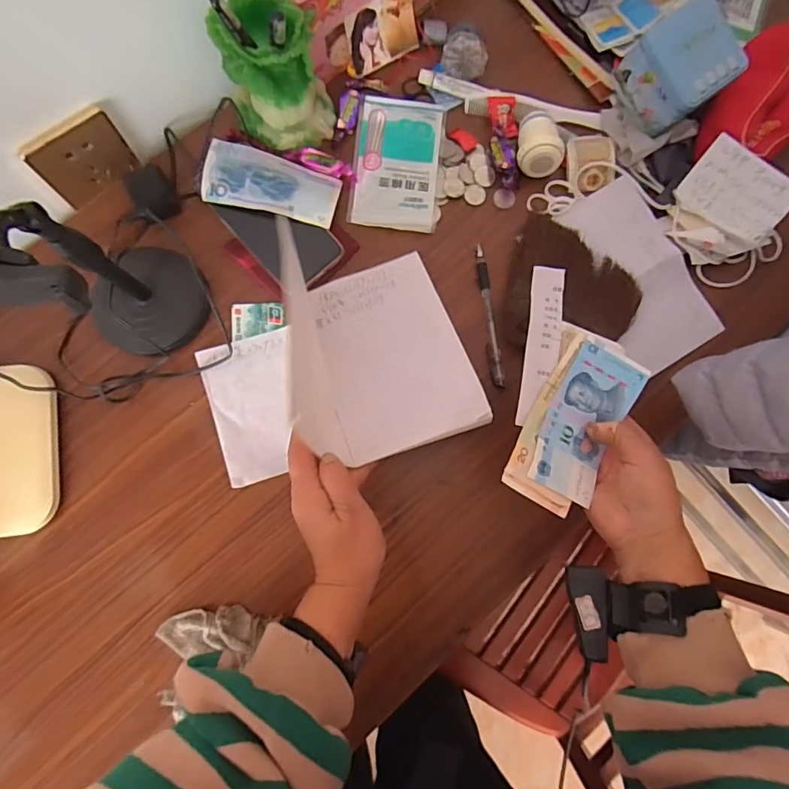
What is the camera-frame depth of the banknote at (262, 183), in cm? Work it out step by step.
Opposite edges: (202, 167), (339, 197)
Actual span across the view ≈ 15.5 cm
Span in the image = √((339 − 202)² + (197 − 167)²) = 140 px
Focal length ≈ 480 px
Distance = focal length × actual span / span in the image = 480 × 15.5 / 140 = 53.1 cm
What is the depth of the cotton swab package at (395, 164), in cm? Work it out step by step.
Opposite edges: (397, 98), (397, 230)
Actual span across the view ≈ 14.7 cm
Span in the image = 230 − 98 = 132 px
Distance = focal length × actual span / span in the image = 480 × 14.7 / 132 = 53.5 cm
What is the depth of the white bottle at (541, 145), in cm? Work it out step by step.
Opposite edges: (540, 111), (540, 179)
Actual span across the view ≈ 7.5 cm
Span in the image = 179 − 111 = 68 px
Distance = focal length × actual span / span in the image = 480 × 7.5 / 68 = 52.9 cm
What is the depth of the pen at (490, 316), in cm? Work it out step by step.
Opposite edges: (478, 244), (499, 389)
Actual span across the view ≈ 15.8 cm
Span in the image = √((499 − 478)² + (389 − 244)²) = 147 px
Distance = focal length × actual span / span in the image = 480 × 15.8 / 147 = 51.6 cm
